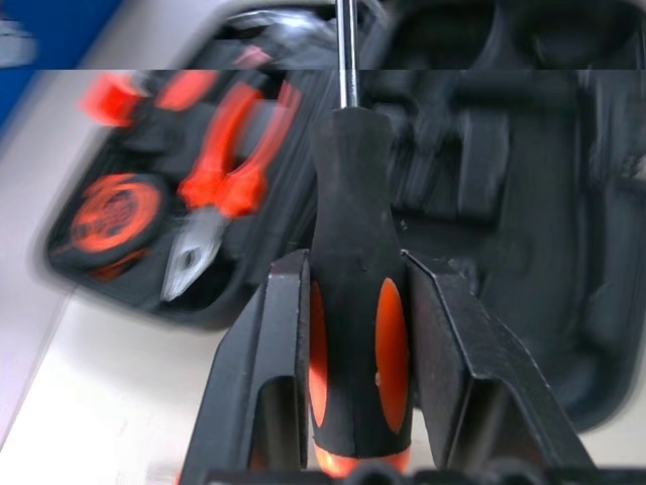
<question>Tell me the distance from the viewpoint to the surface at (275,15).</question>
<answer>Approximately 28.4 cm</answer>
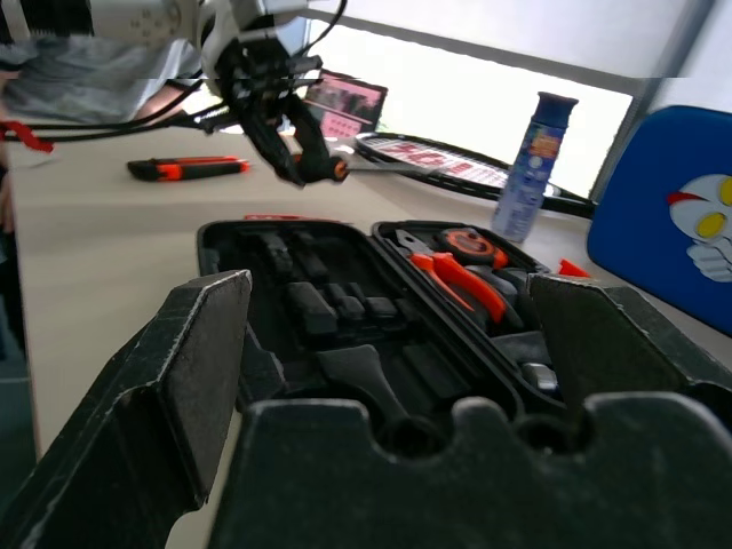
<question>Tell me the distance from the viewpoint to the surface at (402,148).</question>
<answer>Approximately 75.0 cm</answer>
